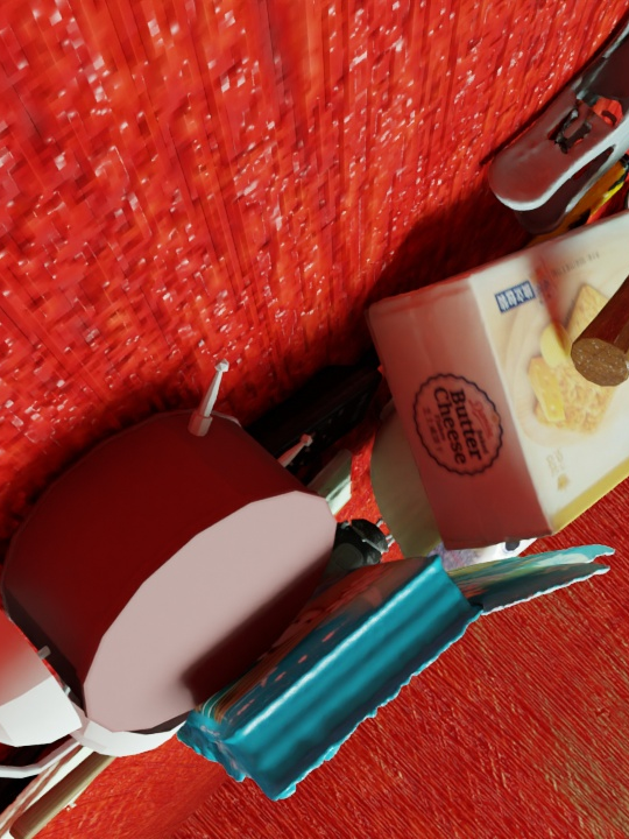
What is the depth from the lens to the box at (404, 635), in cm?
45.8
